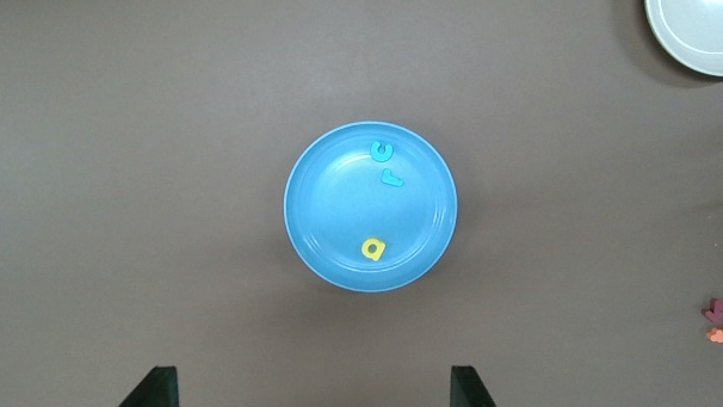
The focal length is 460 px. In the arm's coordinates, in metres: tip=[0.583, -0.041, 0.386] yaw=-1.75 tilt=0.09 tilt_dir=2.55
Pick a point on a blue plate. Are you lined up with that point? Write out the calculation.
Blue plate: at (371, 198)
Where the gripper would land: (347, 198)
Error right in the image ≈ 0.029 m
Error up in the image ≈ -0.001 m
Image right, in the arm's axes = (cos(yaw), sin(yaw)) = (cos(-1.75), sin(-1.75)) = (-0.178, -0.984)
Image up, in the arm's axes = (-sin(yaw), cos(yaw)) = (0.984, -0.178)
Move = error right · image right + error up · image up = 0.029 · (-0.178, -0.984) + (-0.001) · (0.984, -0.178) = (-0.006, -0.028) m
Goal = tip + move = (0.583, -0.041) + (-0.006, -0.028) = (0.577, -0.069) m
Length of the move = √((-0.006)² + (-0.028)²) = 0.029 m
Lined up (within 0.02 m)? 0.029 ≥ 0.02, so no
